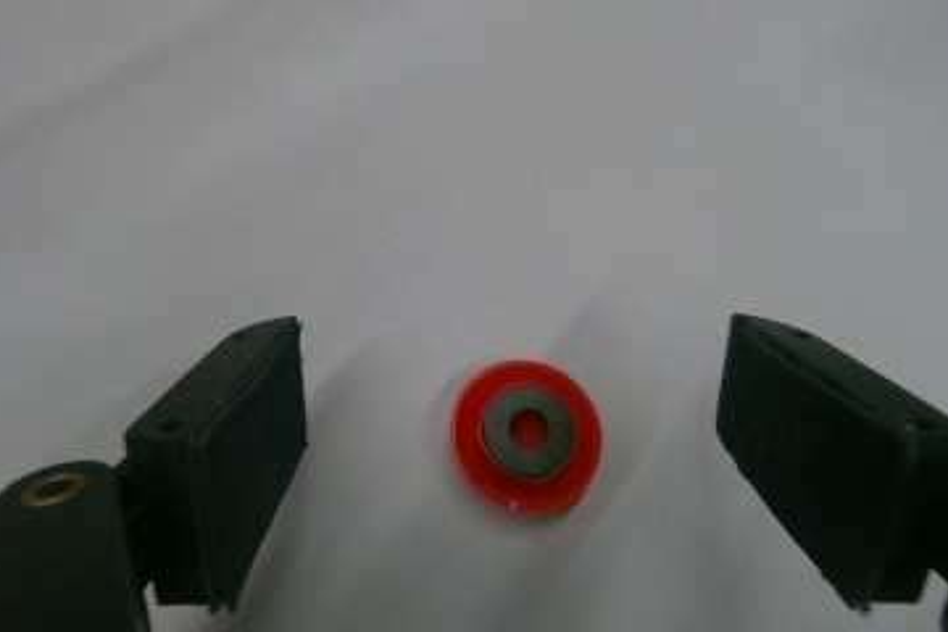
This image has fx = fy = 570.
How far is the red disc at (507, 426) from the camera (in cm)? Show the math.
Real span ≈ 2.9 cm
Opposite edges: (457, 401), (593, 469)
Apparent span = sqrt((593 - 457)^2 + (469 - 401)^2) = 152 px
Depth = focal length * real span / apparent span = 570 * 2.9 / 152 = 10.9 cm
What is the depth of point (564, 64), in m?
0.169
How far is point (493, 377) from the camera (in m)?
0.115
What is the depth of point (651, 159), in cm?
15.5
